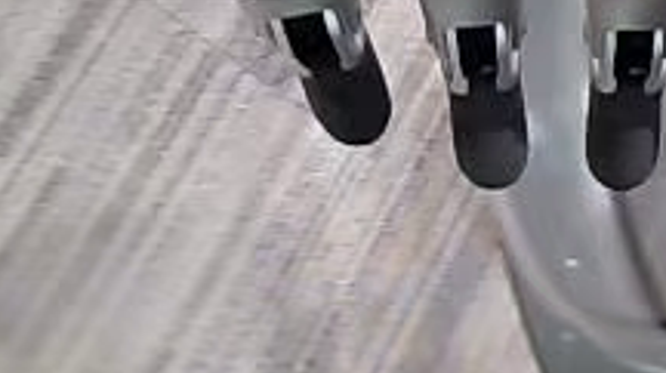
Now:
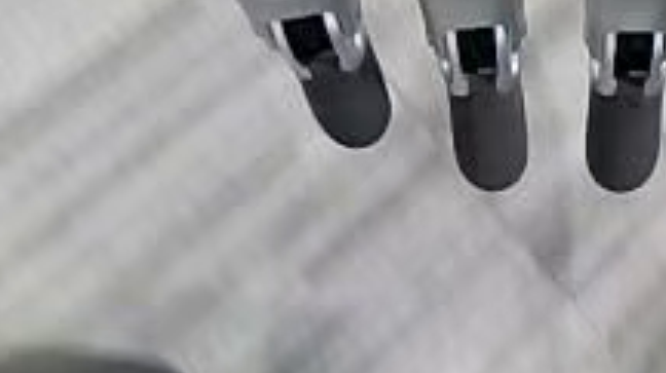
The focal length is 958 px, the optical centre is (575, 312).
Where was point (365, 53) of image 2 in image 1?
on the gripper
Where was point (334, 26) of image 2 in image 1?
on the gripper
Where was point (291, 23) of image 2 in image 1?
on the gripper
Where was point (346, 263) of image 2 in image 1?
[47, 133]
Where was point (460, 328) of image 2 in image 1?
[202, 175]
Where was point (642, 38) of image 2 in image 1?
on the gripper
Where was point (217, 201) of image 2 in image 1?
out of view
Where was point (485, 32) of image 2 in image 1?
on the gripper
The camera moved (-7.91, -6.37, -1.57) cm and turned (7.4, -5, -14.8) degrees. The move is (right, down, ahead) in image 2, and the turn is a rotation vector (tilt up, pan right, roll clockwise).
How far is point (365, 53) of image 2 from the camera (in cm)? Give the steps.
In image 1: it moves with the camera, so can't triangulate
Depth ~ 16.4 cm
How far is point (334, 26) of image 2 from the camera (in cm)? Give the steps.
In image 1: it moves with the camera, so can't triangulate
Depth ~ 15.0 cm
